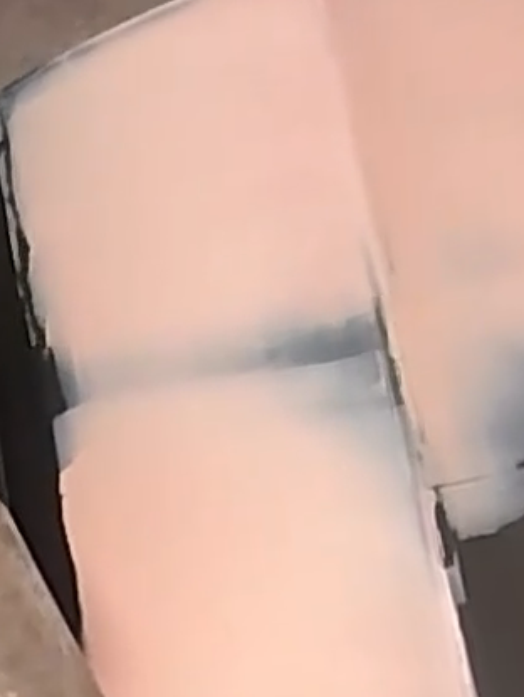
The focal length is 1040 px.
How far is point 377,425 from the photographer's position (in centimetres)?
41.4

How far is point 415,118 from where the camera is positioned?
43.3cm

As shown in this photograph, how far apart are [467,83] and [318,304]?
0.373 feet

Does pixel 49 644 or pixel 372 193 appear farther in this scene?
pixel 372 193

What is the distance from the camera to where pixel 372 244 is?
16.88 inches

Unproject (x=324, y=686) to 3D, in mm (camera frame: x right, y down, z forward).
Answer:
(23, 123, 407)

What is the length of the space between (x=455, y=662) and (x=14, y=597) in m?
0.161

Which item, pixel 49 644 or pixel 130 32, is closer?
pixel 49 644

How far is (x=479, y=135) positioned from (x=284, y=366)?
5.00 inches

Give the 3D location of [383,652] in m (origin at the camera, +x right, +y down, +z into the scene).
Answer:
(0.044, 0.110, 0.404)

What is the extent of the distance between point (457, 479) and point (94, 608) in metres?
0.152

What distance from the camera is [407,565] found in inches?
15.99

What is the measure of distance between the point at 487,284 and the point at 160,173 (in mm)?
145

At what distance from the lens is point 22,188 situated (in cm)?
45.4

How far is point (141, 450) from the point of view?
43.2 cm

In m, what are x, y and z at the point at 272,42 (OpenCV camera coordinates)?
(0.005, -0.133, 0.442)

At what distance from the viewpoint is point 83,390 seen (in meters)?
0.435

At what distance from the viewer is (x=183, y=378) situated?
42.8 cm

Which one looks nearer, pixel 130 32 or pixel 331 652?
pixel 331 652

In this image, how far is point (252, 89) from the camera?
44.1 cm

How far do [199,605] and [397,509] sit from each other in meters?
0.086
